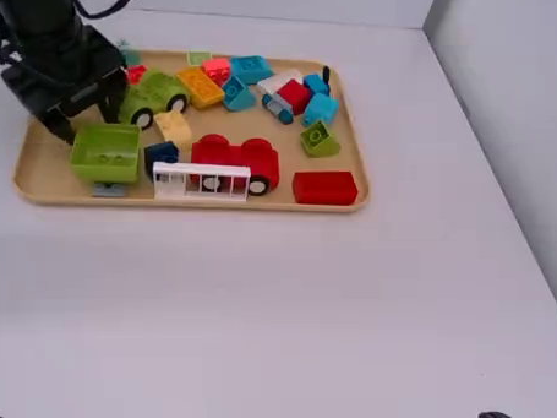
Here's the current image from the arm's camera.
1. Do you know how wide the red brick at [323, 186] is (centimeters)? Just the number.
3.7
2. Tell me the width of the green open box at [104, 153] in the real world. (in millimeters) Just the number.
67
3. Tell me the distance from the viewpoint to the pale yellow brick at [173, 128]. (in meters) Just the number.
0.538
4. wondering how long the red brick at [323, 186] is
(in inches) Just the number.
2.7
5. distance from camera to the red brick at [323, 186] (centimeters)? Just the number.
51.1
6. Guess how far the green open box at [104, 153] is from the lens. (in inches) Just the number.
19.6
